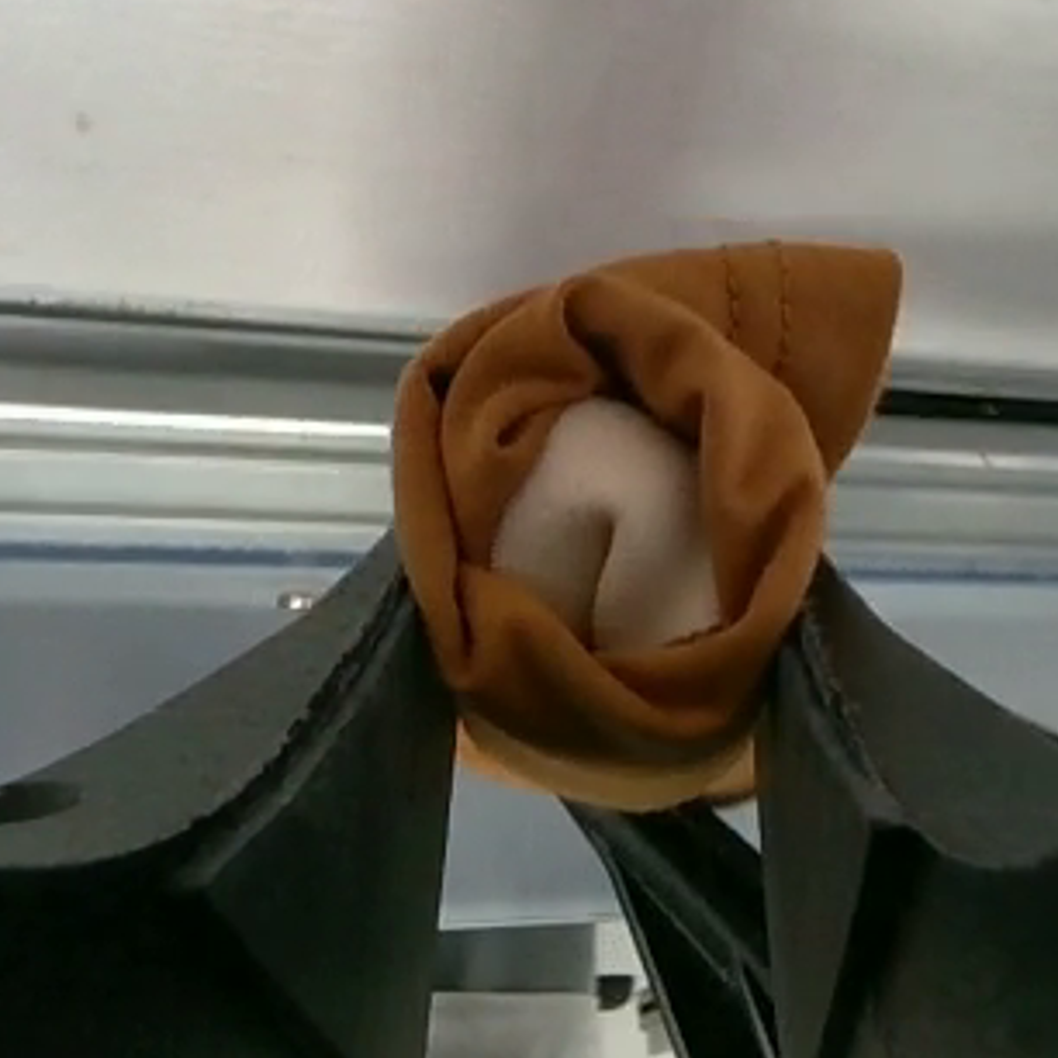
Let's figure out how wide the brown cloth located at (745, 344) is. Answer in cm. Leave out the unit.
3.9
